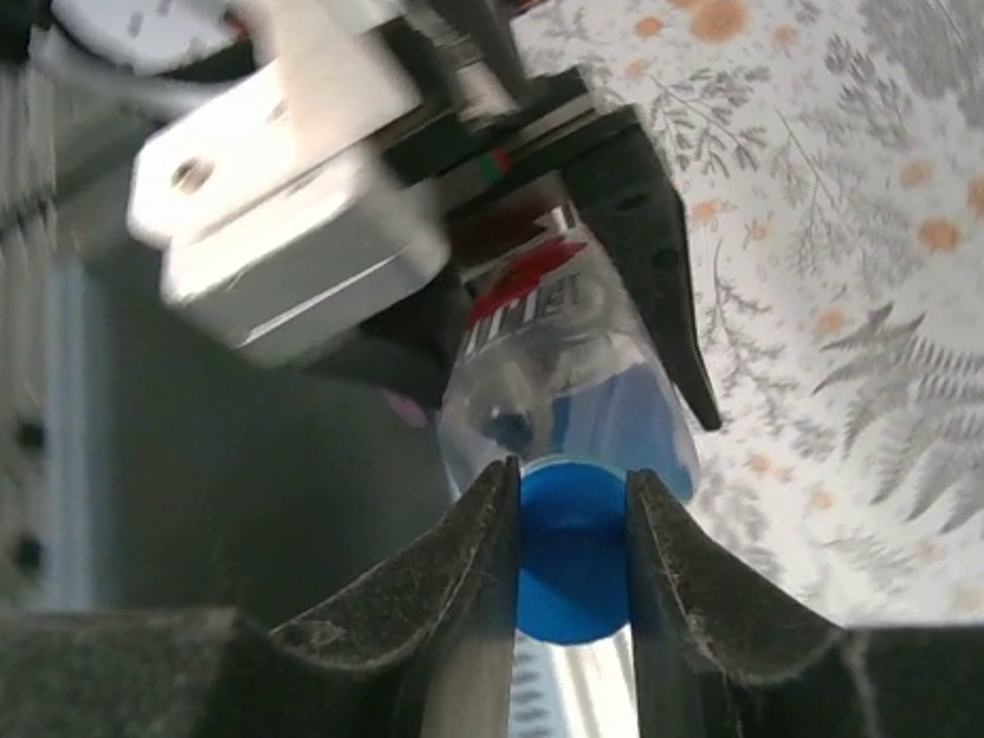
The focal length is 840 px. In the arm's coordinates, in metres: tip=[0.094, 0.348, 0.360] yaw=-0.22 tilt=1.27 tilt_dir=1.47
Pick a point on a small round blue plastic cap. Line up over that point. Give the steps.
Small round blue plastic cap: at (566, 530)
Where the gripper would land: (809, 631)
Gap right in the picture: about 0.013 m, ignoring height (the point only appears left of the landing spot because of the viewpoint)
Gap up in the picture: about -0.016 m, ignoring height (the point only appears above the landing spot because of the viewpoint)
Picture right, in the arm's axes = (cos(yaw), sin(yaw)) = (cos(-0.22), sin(-0.22)) = (0.976, -0.218)
Picture up, in the arm's axes = (-sin(yaw), cos(yaw)) = (0.218, 0.976)
Move = gap right * picture right + gap up * picture up = 0.013 * (0.976, -0.218) + (-0.016) * (0.218, 0.976) = (0.009, -0.018) m
New position = tip + move = (0.094, 0.348) + (0.009, -0.018) = (0.103, 0.330) m
Distance to move = sqrt(0.009^2 + (-0.018)^2) = 0.02012 m
Lined up before the move (within 0.02 m)? 0.02012 >= 0.02, so no
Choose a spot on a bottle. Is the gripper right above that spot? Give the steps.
Bottle: at (557, 386)
Where the gripper would land: (809, 631)
Gap right in the picture: about -0.016 m
Gap up in the picture: about 0.030 m
Picture right, in the arm's axes = (cos(yaw), sin(yaw)) = (cos(-0.22), sin(-0.22)) = (0.976, -0.218)
Picture up, in the arm's axes = (-sin(yaw), cos(yaw)) = (0.218, 0.976)
Move = gap right * picture right + gap up * picture up = -0.016 * (0.976, -0.218) + 0.030 * (0.218, 0.976) = (-0.009, 0.033) m
New position = tip + move = (0.094, 0.348) + (-0.009, 0.033) = (0.085, 0.381) m
Distance to move = sqrt((-0.009)^2 + 0.033^2) = 0.034 m
Lined up (within 0.02 m)? 0.034 >= 0.02, so no
